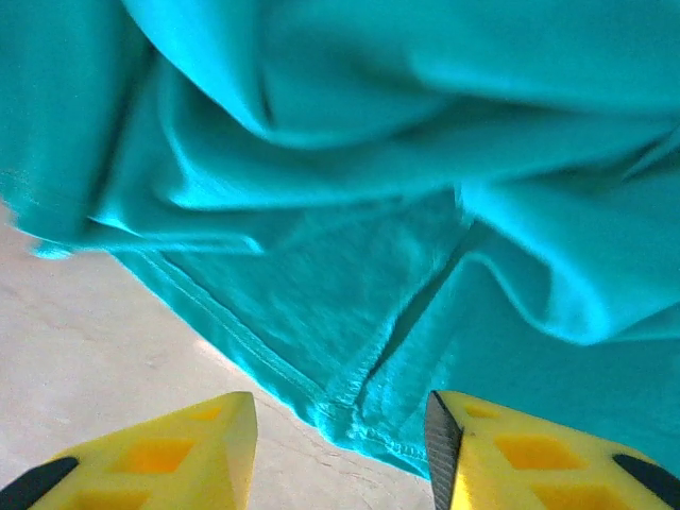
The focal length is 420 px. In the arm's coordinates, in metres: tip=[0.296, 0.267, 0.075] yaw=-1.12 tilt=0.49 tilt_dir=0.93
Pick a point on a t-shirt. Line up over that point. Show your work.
T-shirt: at (361, 308)
Going straight down, the gripper lands at: (382, 345)
Offset right in the picture ≈ -0.008 m
Offset up in the picture ≈ 0.014 m
Picture right, in the arm's axes = (cos(yaw), sin(yaw)) = (cos(-1.12), sin(-1.12)) = (0.436, -0.900)
Picture up, in the arm's axes = (-sin(yaw), cos(yaw)) = (0.900, 0.436)
Move = offset right × picture right + offset up × picture up = -0.008 × (0.436, -0.900) + 0.014 × (0.900, 0.436) = (0.009, 0.013) m
Target = tip + move = (0.296, 0.267) + (0.009, 0.013) = (0.305, 0.280) m
Distance to move = √(0.009² + 0.013²) = 0.016 m
Already lined up (within 0.02 m)? 0.016 < 0.02, so yes
